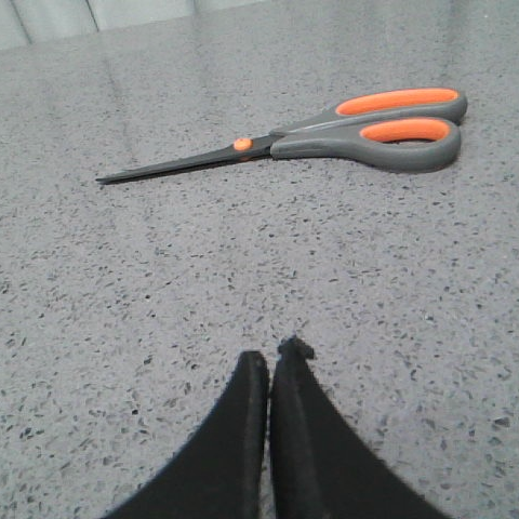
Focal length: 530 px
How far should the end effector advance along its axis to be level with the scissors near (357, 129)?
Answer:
0.182 m
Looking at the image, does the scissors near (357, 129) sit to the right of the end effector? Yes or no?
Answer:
Yes
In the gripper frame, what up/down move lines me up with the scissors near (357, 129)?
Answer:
0.028 m up
